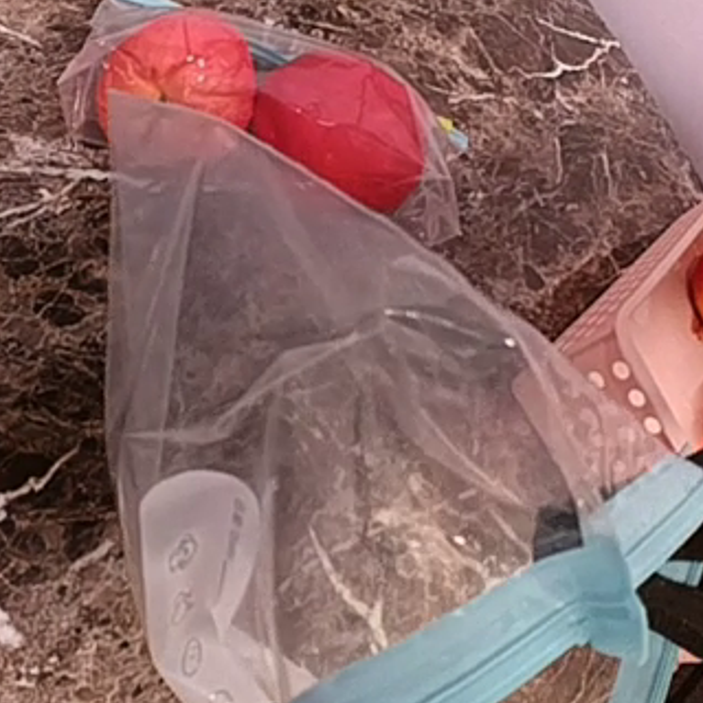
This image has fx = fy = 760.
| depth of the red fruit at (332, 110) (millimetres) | 281 |
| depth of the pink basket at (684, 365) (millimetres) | 449 |
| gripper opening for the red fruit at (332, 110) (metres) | 0.07 |
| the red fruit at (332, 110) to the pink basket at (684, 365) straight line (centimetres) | 32 |
